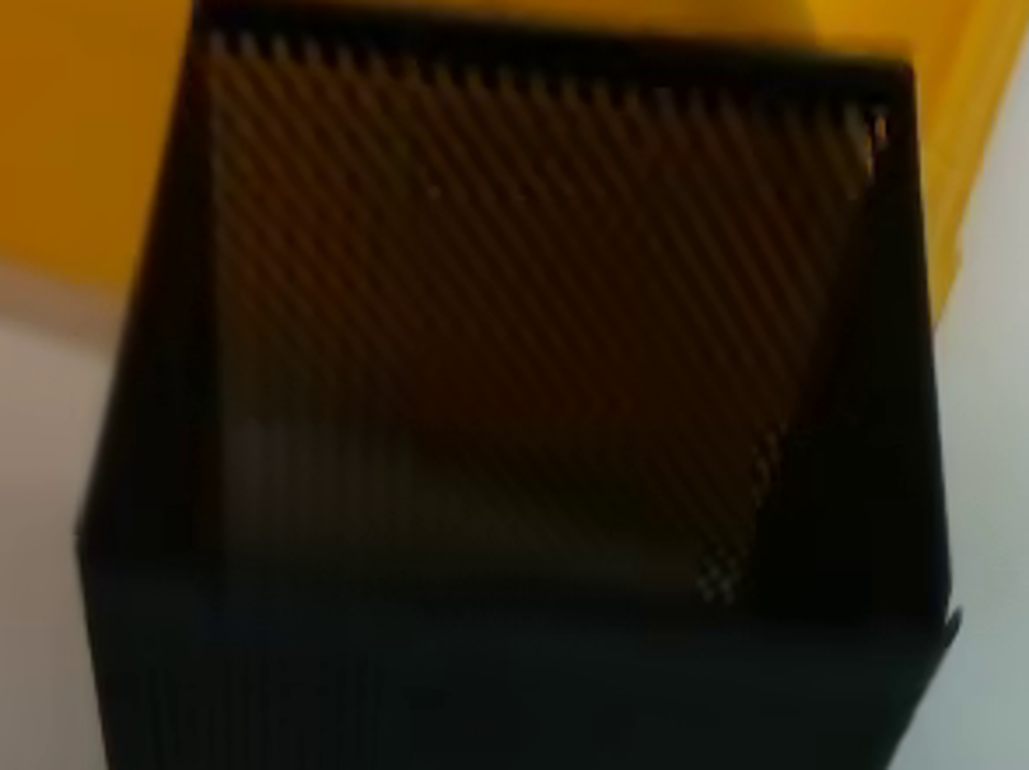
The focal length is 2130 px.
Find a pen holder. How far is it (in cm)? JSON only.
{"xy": [519, 477], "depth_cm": 26.6}
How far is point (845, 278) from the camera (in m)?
0.231
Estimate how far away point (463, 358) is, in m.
0.249
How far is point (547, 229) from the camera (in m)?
0.232
